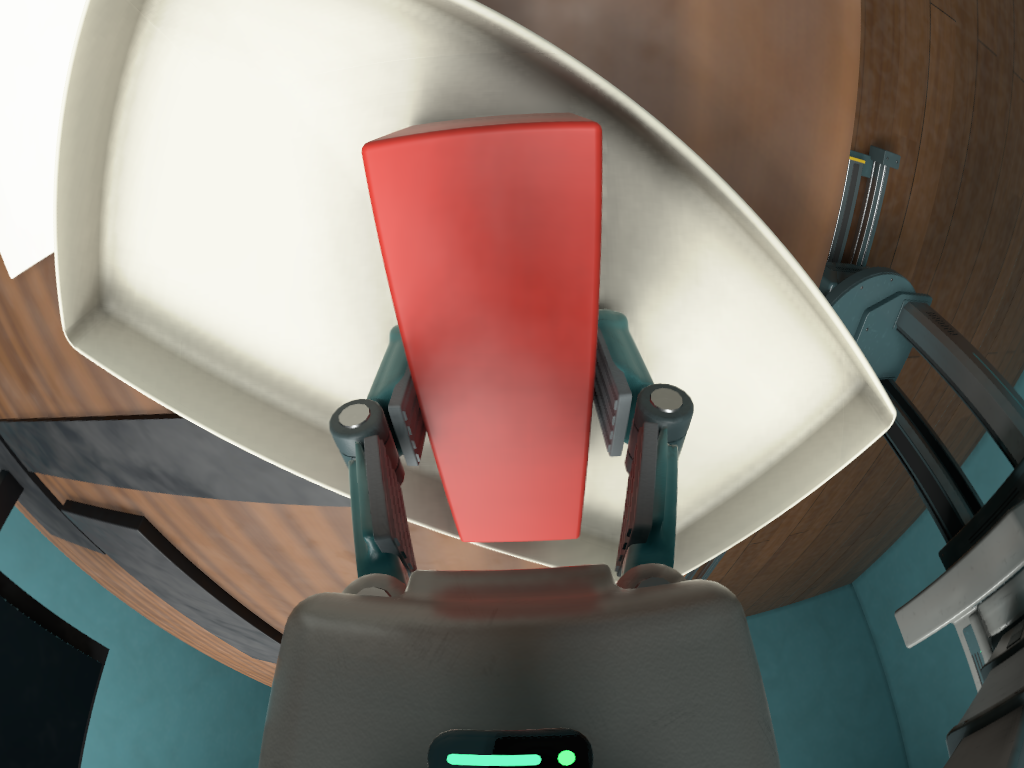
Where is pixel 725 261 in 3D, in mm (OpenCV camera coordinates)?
(77, -44, 135)

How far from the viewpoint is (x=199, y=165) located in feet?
0.357

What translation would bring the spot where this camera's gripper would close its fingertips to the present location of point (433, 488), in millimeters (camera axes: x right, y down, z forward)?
(-38, 57, 65)

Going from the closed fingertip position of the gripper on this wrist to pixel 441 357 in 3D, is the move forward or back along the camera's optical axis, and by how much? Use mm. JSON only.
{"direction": "back", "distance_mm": 29}

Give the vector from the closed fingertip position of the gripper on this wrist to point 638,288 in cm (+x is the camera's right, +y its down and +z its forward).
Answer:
(4.6, -2.8, 0.7)

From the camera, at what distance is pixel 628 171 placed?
117 mm

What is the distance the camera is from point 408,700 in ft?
0.135

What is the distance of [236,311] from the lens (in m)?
0.149

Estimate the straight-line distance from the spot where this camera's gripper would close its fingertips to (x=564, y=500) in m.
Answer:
0.052

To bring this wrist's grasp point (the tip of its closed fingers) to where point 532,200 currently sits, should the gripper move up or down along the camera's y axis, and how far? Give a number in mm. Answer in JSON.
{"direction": "up", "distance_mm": 32}

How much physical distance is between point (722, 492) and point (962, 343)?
3.051 ft

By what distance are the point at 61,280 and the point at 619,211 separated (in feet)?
0.740

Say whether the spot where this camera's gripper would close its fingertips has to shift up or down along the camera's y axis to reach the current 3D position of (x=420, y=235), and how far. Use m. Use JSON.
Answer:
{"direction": "up", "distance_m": 0.026}

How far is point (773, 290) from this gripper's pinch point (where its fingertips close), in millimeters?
108

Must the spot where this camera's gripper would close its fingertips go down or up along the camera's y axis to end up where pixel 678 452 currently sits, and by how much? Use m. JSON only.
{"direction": "down", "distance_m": 0.024}

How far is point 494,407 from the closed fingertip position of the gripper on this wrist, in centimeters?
2.2

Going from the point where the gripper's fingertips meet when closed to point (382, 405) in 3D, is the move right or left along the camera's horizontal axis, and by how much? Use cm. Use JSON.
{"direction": "left", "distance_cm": 3.4}

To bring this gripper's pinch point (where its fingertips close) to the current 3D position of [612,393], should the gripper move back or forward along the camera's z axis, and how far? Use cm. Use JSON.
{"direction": "back", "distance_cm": 2.8}

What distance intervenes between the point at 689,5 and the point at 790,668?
3.994 m

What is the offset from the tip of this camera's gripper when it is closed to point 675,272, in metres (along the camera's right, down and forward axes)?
(0.059, -0.034, 0.003)
